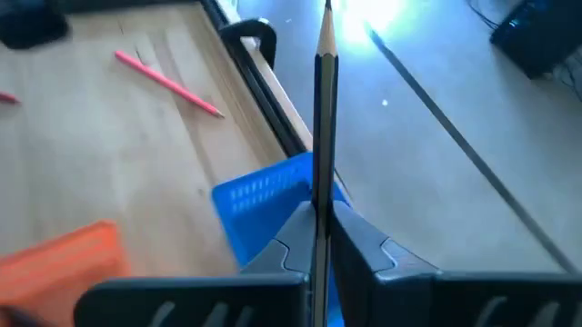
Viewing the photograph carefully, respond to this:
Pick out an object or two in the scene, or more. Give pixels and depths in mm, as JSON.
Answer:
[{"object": "dark pencil", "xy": [324, 118], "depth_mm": 91}, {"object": "shaft", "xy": [320, 196], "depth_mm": 100}, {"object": "blue bin", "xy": [264, 200], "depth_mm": 312}]

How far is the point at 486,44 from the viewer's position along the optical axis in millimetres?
2164

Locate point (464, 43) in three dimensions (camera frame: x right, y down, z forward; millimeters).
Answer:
(1201, -876, 2105)

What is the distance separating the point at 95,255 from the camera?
0.249m

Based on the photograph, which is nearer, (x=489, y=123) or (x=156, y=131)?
(x=156, y=131)

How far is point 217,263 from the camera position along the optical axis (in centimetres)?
28.3

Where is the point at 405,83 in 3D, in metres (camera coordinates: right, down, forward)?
(0.646, -0.489, 1.763)

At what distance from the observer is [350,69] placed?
172.6 cm

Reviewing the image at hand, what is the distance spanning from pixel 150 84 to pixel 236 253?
25.3cm

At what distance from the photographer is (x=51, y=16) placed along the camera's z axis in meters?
0.207

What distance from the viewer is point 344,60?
175.6 centimetres

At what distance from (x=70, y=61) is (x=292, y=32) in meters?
1.614

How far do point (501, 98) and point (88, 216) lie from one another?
226.3 centimetres

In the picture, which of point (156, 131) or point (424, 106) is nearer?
point (156, 131)

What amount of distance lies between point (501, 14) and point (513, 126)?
1268 millimetres

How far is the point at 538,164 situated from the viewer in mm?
1672

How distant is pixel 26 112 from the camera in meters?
0.316

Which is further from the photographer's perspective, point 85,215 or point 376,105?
point 376,105
